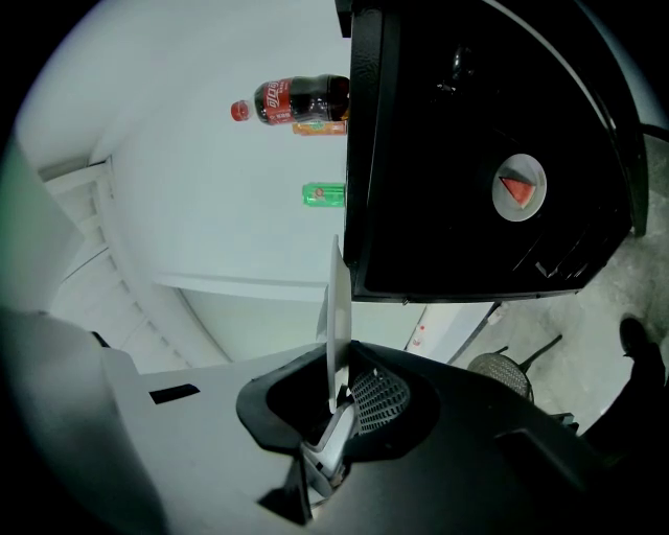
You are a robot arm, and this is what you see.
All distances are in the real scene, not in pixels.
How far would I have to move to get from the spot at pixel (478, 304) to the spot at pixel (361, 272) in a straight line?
~973 millimeters
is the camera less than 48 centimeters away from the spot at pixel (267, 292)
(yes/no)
no
